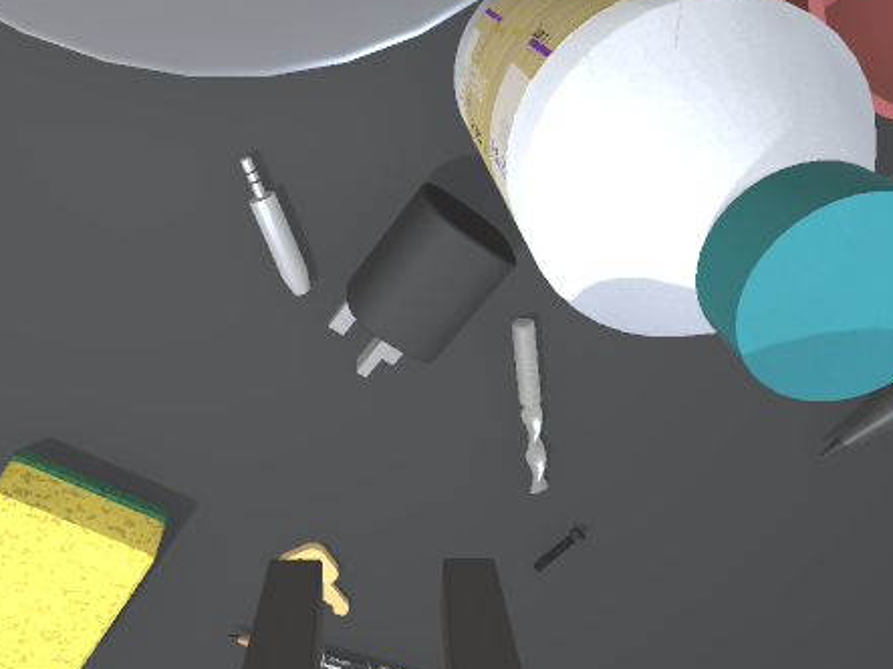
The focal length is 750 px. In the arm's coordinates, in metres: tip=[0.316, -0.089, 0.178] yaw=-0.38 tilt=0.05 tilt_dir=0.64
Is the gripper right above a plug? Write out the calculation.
Plug: at (424, 279)
Spot straight below the gripper: (373, 304)
Offset right in the picture: about 0.015 m
Offset up in the picture: about 0.010 m
Picture right, in the arm's axes = (cos(yaw), sin(yaw)) = (cos(-0.38), sin(-0.38)) = (0.929, -0.371)
Picture up, in the arm's axes = (-sin(yaw), cos(yaw)) = (0.371, 0.929)
Move = offset right * picture right + offset up * picture up = 0.015 * (0.929, -0.371) + 0.010 * (0.371, 0.929) = (0.018, 0.004) m
New position = tip + move = (0.316, -0.089) + (0.018, 0.004) = (0.334, -0.085) m
Distance to move = sqrt(0.018^2 + 0.004^2) = 0.018 m
Lined up (within 0.02 m)? 0.018 < 0.02, so yes
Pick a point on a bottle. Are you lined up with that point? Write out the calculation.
Bottle: at (684, 162)
Spot straight below the gripper: (373, 304)
Offset right in the picture: about 0.046 m
Offset up in the picture: about 0.077 m
Picture right, in the arm's axes = (cos(yaw), sin(yaw)) = (cos(-0.38), sin(-0.38)) = (0.929, -0.371)
Picture up, in the arm's axes = (-sin(yaw), cos(yaw)) = (0.371, 0.929)
Move = offset right * picture right + offset up * picture up = 0.046 * (0.929, -0.371) + 0.077 * (0.371, 0.929) = (0.071, 0.054) m
New position = tip + move = (0.316, -0.089) + (0.071, 0.054) = (0.387, -0.035) m
Distance to move = sqrt(0.071^2 + 0.054^2) = 0.089 m
Lined up (within 0.02 m)? 0.089 >= 0.02, so no
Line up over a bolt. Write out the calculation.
Bolt: at (561, 549)
Spot straight below the gripper: (373, 304)
Offset right in the picture: about 0.081 m
Offset up in the picture: about -0.136 m
Picture right, in the arm's axes = (cos(yaw), sin(yaw)) = (cos(-0.38), sin(-0.38)) = (0.929, -0.371)
Picture up, in the arm's axes = (-sin(yaw), cos(yaw)) = (0.371, 0.929)
Move = offset right * picture right + offset up * picture up = 0.081 * (0.929, -0.371) + (-0.136) * (0.371, 0.929) = (0.025, -0.156) m
New position = tip + move = (0.316, -0.089) + (0.025, -0.156) = (0.341, -0.245) m
Distance to move = sqrt(0.025^2 + (-0.156)^2) = 0.158 m
Lined up before the move (within 0.02 m)? 0.158 >= 0.02, so no
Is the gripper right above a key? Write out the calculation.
Key: at (329, 573)
Spot straight below the gripper: (373, 304)
Offset right in the picture: about -0.019 m
Offset up in the picture: about -0.146 m
Picture right, in the arm's axes = (cos(yaw), sin(yaw)) = (cos(-0.38), sin(-0.38)) = (0.929, -0.371)
Picture up, in the arm's axes = (-sin(yaw), cos(yaw)) = (0.371, 0.929)
Move = offset right * picture right + offset up * picture up = -0.019 * (0.929, -0.371) + (-0.146) * (0.371, 0.929) = (-0.072, -0.129) m
New position = tip + move = (0.316, -0.089) + (-0.072, -0.129) = (0.244, -0.218) m
Distance to move = sqrt((-0.072)^2 + (-0.129)^2) = 0.148 m
Lined up (within 0.02 m)? 0.148 >= 0.02, so no
